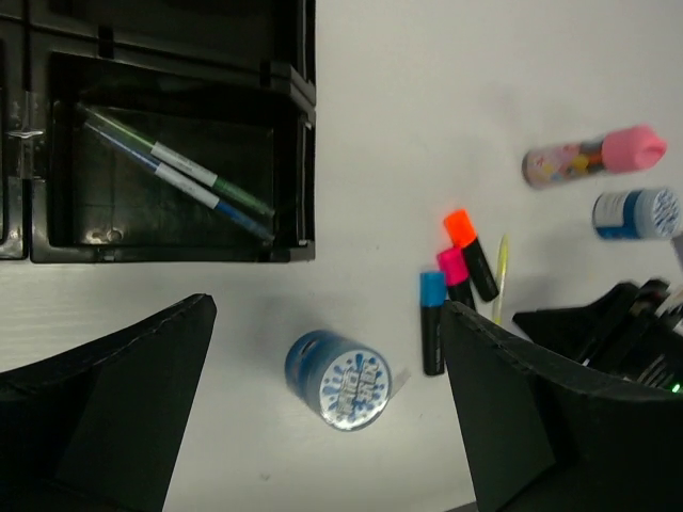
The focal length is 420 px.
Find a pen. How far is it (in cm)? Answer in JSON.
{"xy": [162, 171], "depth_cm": 30.0}
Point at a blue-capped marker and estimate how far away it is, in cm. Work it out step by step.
Position in the image: (432, 282)
Edge pixels: (433, 271), (433, 376)
Span in pixels = 376 - 271 = 105 px
Physical span ≈ 10.5 cm
Depth = focal length * physical span / span in pixels = 420 * 10.5 / 105 = 42.0 cm
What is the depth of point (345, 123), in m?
0.378
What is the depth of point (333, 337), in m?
0.340
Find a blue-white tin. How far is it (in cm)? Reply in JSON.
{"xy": [335, 373], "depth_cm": 30.3}
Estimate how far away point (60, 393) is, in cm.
7.1
